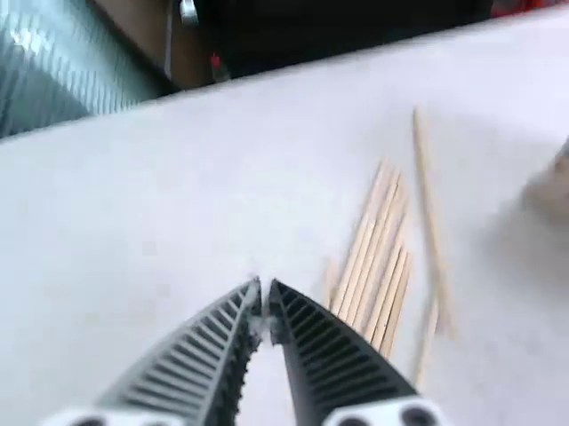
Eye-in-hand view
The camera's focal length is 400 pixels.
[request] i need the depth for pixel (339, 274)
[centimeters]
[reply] Roughly 29.5cm from the viewpoint.
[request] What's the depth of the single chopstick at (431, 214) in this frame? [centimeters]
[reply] Estimated at 29.8cm.
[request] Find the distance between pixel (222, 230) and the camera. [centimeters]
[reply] Pixel (222, 230) sits about 31.9cm away.
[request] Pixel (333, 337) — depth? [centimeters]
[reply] Close to 10.0cm.
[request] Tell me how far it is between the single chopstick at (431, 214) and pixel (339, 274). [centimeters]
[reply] Close to 8.1cm.
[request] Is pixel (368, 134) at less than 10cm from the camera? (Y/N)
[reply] N
